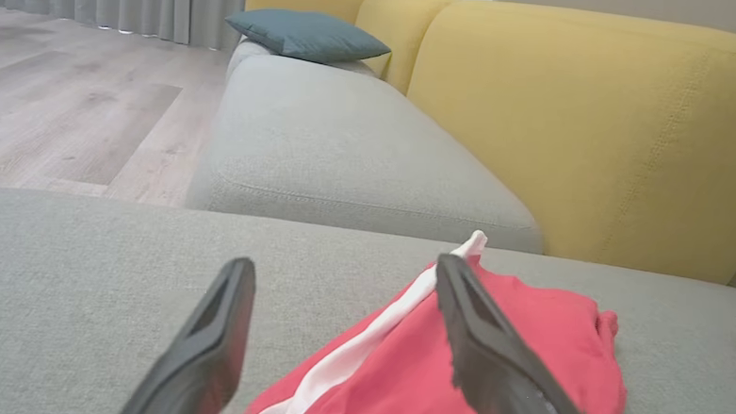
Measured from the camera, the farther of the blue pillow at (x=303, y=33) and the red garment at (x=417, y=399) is the blue pillow.
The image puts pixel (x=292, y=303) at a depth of 33 cm.
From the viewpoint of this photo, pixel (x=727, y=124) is 64 cm away.
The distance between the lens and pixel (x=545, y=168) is 85 cm.
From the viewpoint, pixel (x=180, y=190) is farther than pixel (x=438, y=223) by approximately 57 cm.
